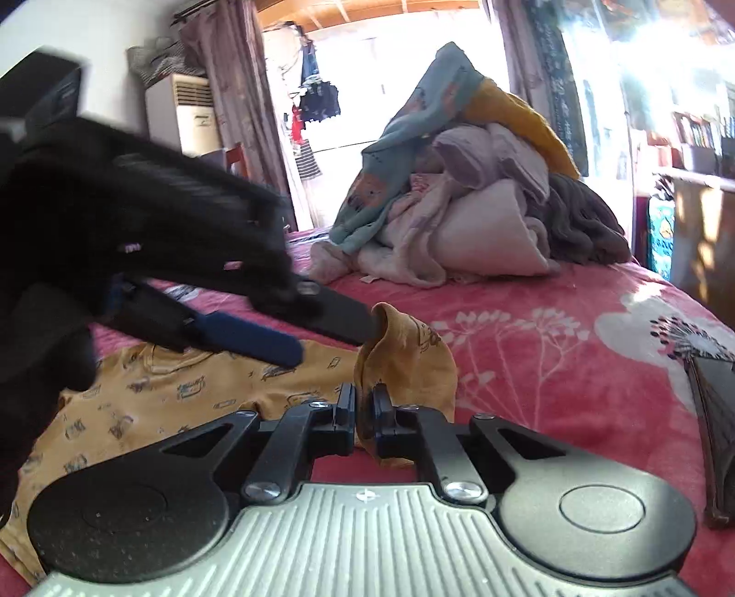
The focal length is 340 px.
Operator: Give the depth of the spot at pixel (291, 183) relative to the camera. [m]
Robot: 2.25 m
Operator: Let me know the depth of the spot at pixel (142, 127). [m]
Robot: 1.76 m
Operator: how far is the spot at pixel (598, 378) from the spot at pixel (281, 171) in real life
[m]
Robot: 2.35 m
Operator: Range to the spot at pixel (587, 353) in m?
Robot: 0.24 m
